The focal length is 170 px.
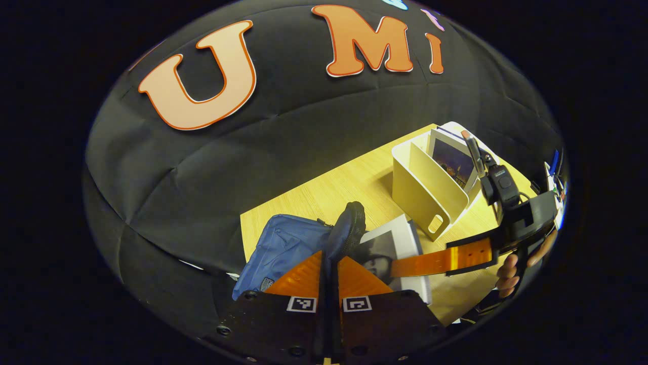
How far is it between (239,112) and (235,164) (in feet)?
0.601

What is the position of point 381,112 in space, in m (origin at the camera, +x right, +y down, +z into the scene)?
(0.218, -0.318, 0.516)

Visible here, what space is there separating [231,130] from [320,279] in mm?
437

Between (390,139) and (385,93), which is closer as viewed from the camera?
(385,93)

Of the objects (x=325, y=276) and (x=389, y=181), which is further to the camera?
(x=389, y=181)

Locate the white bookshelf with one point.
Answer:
(424, 187)

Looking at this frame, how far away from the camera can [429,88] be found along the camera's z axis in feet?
1.563

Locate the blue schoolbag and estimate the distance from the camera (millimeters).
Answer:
(283, 248), 356 millimeters

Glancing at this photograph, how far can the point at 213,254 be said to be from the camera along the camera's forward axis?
51.2 centimetres

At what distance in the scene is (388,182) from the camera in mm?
546

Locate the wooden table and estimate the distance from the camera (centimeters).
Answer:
[344, 190], 57.4 centimeters

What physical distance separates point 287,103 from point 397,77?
406mm

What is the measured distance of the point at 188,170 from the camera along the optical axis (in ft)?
1.191

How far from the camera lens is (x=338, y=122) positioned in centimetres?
48.2

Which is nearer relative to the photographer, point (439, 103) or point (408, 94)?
point (408, 94)

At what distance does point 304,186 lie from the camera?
63.2 centimetres

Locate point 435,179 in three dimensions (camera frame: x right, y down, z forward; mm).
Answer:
(306, -26, 365)

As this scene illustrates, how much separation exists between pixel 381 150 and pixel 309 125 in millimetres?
368

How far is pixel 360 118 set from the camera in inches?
19.83

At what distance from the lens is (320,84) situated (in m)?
0.349
